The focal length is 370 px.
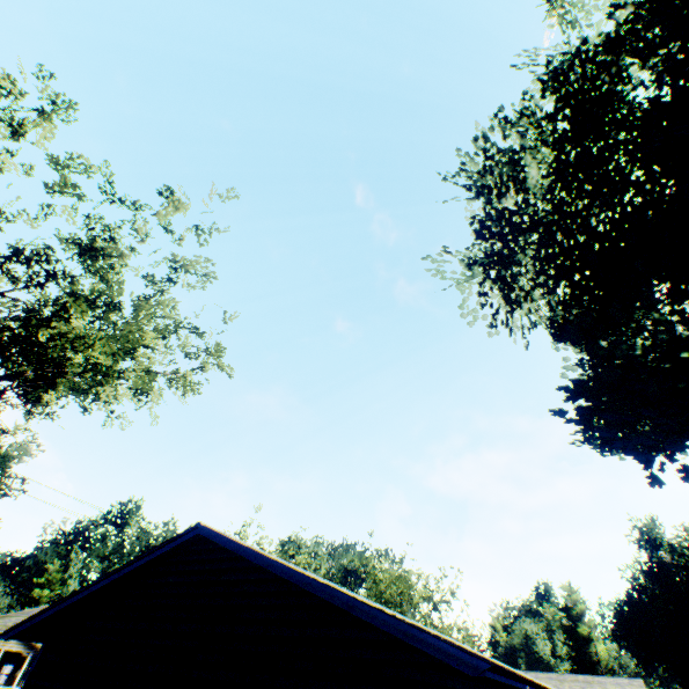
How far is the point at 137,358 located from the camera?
50.5 feet

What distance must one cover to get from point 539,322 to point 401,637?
14.0 meters

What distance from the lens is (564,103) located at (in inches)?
512

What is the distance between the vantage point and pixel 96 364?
15791 millimetres

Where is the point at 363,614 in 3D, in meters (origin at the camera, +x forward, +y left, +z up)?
(5.72, -0.30, -4.23)

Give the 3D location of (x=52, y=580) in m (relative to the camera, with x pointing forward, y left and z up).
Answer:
(56.46, 43.91, -35.70)

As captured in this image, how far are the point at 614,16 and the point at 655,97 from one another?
3.66m

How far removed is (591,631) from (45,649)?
9008cm

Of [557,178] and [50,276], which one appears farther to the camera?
[50,276]

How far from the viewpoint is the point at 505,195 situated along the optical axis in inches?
704

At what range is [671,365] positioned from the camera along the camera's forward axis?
930cm

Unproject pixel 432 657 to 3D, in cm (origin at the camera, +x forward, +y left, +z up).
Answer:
(534, -131, -460)

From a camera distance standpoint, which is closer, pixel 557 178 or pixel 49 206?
pixel 557 178

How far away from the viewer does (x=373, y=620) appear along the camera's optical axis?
5591 millimetres

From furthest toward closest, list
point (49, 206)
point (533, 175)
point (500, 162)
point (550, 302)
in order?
point (500, 162)
point (533, 175)
point (49, 206)
point (550, 302)

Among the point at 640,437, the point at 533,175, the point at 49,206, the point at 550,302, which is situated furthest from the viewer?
the point at 533,175

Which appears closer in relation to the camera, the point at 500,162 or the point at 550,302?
the point at 550,302

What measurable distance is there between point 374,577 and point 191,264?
78.8m

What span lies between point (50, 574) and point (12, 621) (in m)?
63.0

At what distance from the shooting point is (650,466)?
9968 millimetres

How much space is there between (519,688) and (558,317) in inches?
539

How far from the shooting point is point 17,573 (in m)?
64.5

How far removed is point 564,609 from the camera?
229 ft
